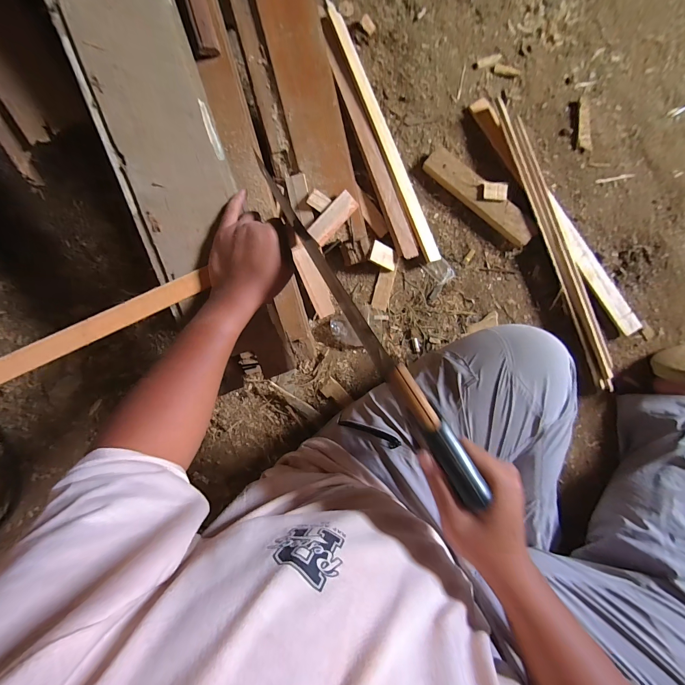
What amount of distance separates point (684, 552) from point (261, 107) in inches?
37.18

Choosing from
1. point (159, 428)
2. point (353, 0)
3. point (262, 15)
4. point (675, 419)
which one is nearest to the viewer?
point (159, 428)

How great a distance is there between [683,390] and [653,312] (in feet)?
0.52

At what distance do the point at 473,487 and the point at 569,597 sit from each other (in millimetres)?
339

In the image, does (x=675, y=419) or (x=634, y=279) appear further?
(x=634, y=279)

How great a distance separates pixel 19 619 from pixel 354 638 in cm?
17.4

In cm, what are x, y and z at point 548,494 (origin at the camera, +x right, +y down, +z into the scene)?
(33.3, 24.6, 49.4)

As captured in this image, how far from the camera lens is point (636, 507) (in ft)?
1.65

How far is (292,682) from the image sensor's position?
0.15 meters

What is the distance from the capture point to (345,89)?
58.4 cm

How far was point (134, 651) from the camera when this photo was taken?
0.467 feet

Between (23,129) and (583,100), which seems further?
(583,100)

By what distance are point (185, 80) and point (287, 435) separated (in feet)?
1.83

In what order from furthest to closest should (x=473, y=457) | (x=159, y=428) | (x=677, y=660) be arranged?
(x=677, y=660) > (x=159, y=428) > (x=473, y=457)

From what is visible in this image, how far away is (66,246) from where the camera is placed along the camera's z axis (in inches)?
22.62

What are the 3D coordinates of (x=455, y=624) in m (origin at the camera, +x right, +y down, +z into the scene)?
(0.098, 0.246, 0.267)

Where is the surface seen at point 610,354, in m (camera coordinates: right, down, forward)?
(0.523, 0.023, 0.597)

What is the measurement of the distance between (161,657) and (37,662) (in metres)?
0.05

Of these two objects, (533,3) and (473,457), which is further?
(533,3)

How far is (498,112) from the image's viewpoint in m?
0.60

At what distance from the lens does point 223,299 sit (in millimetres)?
378

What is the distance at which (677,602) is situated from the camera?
0.41 meters

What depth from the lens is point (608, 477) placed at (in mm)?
583
